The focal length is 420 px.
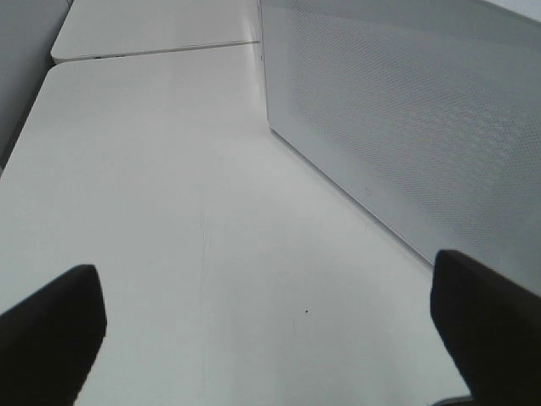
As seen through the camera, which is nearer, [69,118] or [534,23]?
[534,23]

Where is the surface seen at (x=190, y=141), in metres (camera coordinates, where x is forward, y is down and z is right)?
(0.540, -0.079, -0.104)

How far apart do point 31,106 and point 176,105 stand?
9.35 inches

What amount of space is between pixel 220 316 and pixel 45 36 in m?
0.60

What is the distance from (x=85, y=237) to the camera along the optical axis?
455mm

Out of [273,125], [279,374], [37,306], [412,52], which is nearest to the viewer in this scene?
[37,306]

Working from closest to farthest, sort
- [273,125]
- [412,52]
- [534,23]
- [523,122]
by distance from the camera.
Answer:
[534,23] → [523,122] → [412,52] → [273,125]

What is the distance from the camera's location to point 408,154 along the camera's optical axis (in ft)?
1.15

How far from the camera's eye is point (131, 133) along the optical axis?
0.56m

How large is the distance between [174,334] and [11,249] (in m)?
0.21

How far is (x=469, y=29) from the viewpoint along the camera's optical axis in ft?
0.82

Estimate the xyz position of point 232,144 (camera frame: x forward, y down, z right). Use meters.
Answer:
(0.533, -0.075, -0.048)

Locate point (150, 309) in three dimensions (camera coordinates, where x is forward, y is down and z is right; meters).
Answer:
(0.397, 0.099, -0.112)

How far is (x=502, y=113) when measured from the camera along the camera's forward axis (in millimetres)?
262

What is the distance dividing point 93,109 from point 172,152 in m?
0.16

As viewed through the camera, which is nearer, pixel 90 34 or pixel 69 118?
pixel 69 118

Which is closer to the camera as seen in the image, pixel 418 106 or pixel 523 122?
pixel 523 122

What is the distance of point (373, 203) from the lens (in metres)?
0.43

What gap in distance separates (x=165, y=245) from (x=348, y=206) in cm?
20.0

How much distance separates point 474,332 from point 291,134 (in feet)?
1.36

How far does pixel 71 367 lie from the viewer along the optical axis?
0.10m

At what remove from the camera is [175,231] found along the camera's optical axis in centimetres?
45.2

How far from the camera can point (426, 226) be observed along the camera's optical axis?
0.38 metres
